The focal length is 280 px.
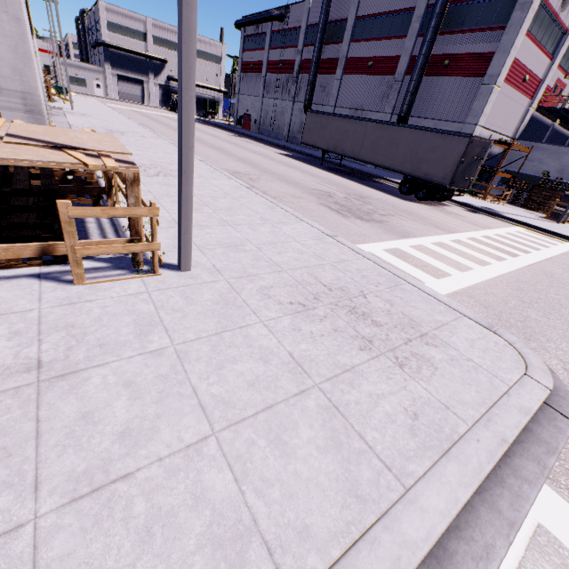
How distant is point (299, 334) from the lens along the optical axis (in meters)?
4.03

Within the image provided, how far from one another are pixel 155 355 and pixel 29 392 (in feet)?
3.57

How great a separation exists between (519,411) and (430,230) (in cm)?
972

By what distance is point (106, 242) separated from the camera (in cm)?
426

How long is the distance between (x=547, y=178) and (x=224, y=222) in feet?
98.5

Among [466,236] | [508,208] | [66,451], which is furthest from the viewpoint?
[508,208]

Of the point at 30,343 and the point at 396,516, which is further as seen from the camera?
the point at 30,343

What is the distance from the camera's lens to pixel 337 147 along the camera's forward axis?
23.3m

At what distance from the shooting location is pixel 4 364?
2.80m

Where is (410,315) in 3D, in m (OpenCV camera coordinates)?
(2.24, 0.55, 5.07)

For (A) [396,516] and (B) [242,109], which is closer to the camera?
(A) [396,516]

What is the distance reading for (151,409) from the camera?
2.68 m

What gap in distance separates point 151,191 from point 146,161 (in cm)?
468

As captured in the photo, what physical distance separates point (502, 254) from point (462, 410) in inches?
388

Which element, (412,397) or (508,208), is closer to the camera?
(412,397)

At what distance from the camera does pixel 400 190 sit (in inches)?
755

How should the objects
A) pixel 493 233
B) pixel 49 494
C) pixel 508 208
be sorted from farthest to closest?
1. pixel 508 208
2. pixel 493 233
3. pixel 49 494

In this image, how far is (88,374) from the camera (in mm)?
2877

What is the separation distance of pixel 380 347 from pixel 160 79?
7883 centimetres

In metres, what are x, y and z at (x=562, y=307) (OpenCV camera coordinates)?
(7.19, 0.59, 7.36)

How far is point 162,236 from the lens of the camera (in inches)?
235

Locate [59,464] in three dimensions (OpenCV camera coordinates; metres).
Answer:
(-1.72, 1.37, 2.17)

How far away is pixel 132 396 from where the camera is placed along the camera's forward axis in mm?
2766
